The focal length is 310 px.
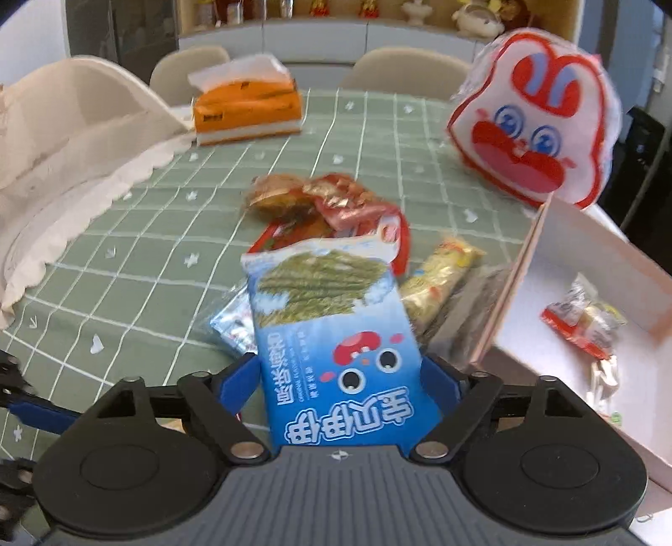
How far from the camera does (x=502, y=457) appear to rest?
4.8 centimetres

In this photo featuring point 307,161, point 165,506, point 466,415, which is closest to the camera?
point 165,506

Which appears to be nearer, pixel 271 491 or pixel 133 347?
pixel 271 491

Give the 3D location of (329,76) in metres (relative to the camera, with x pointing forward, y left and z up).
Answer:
(1.067, 0.041, 0.831)

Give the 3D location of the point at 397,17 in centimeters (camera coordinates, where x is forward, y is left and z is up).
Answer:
(100.5, -25.9, 118.3)

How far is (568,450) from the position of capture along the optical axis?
0.045 meters

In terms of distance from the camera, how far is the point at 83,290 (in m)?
0.216

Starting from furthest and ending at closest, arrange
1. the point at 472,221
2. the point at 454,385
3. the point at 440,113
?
the point at 440,113 → the point at 472,221 → the point at 454,385

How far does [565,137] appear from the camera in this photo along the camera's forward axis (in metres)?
0.249

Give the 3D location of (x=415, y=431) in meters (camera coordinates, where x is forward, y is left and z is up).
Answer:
(0.138, -0.037, -0.072)

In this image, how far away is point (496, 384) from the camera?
0.084m

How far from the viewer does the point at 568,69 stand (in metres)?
0.207

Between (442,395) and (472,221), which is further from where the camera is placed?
(472,221)

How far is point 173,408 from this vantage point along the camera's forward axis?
78 millimetres

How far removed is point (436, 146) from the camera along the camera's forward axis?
41.5 cm

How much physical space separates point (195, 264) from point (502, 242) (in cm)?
28.2

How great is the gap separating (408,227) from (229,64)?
35.2 cm

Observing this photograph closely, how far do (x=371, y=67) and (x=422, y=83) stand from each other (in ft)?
0.474

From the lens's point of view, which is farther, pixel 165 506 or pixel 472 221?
pixel 472 221

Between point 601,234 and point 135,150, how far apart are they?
2.077 ft

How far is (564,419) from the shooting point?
55 mm

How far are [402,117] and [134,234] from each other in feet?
1.421

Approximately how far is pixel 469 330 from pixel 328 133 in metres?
0.368
